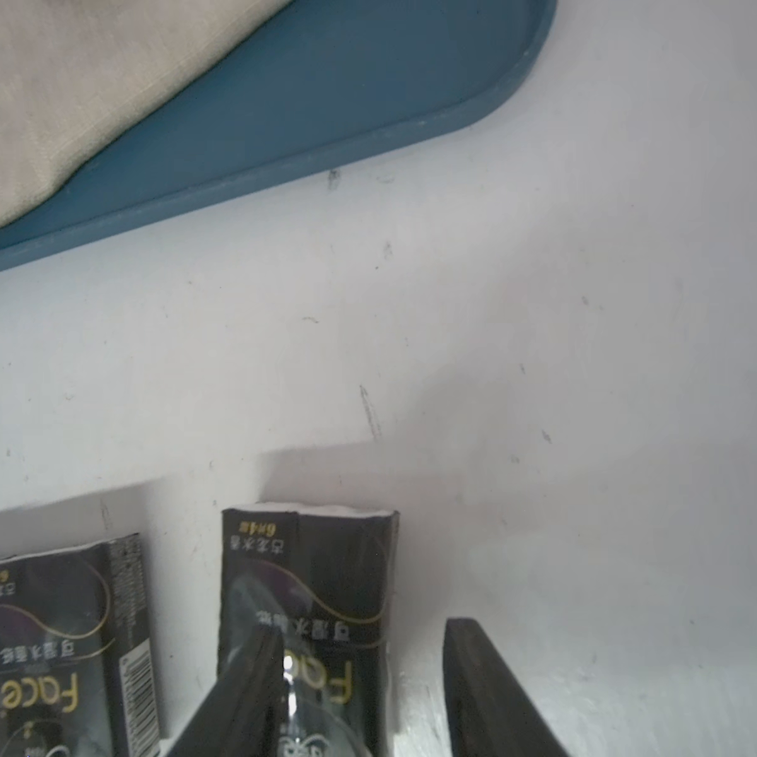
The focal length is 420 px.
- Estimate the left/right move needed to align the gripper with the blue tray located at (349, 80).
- Right 0.4 cm.
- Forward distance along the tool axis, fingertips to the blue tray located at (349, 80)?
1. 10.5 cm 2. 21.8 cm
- 1. 10.5 cm
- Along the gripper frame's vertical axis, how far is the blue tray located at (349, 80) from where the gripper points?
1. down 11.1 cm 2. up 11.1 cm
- 2. up 11.1 cm
